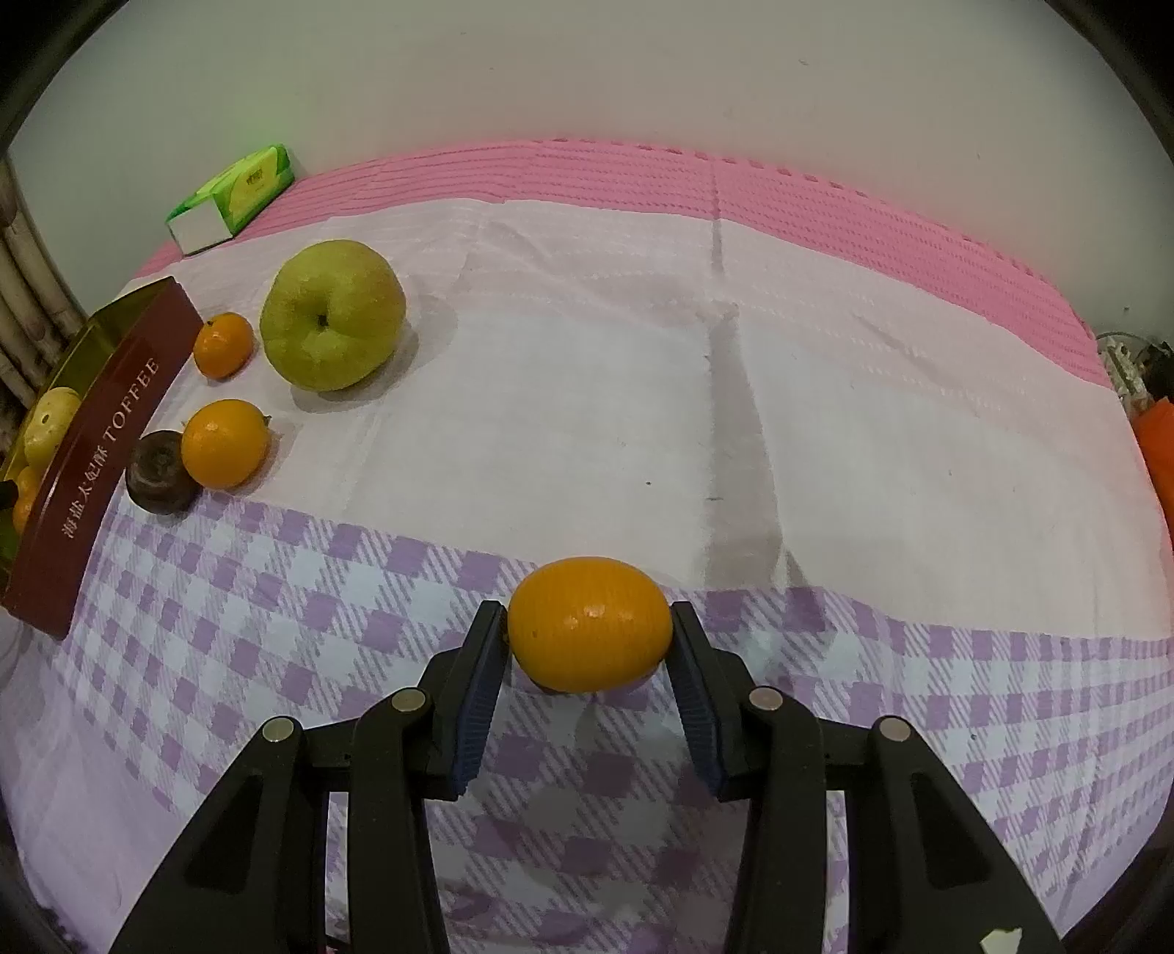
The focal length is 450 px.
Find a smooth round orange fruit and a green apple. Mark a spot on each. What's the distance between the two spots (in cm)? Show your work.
Smooth round orange fruit: at (588, 621), depth ≈ 9.8 cm
Green apple: at (332, 316), depth ≈ 14.2 cm
Gap in the image plane ≈ 13.6 cm
Depth gap = 14.2 − 9.8 = 4.4 cm
Straight-line distance = √(gap in the image plane² + depth gap²) = √(13.6² + 4.4²) = 14.3 cm
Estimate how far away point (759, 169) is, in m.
0.299
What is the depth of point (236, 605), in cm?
12.8
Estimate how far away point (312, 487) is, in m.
0.152
